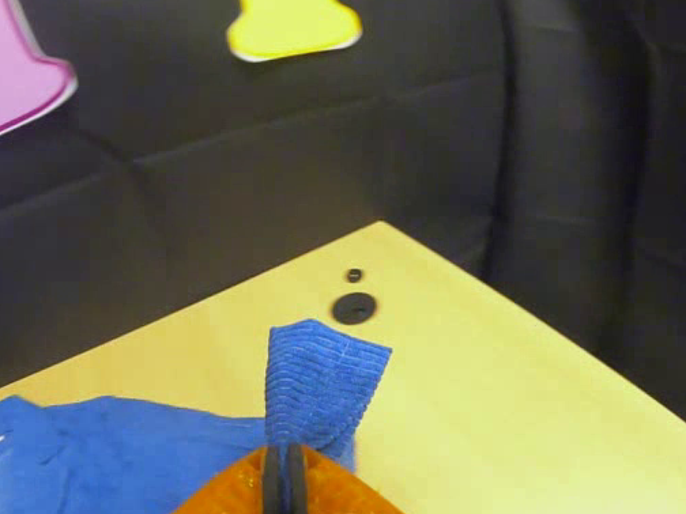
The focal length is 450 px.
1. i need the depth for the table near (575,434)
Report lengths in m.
0.315 m
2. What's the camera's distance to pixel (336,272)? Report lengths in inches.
22.6 in
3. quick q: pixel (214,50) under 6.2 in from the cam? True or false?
false
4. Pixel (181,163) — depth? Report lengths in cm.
43.2 cm
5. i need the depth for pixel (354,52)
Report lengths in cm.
45.6 cm
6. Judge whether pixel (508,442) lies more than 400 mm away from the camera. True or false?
false
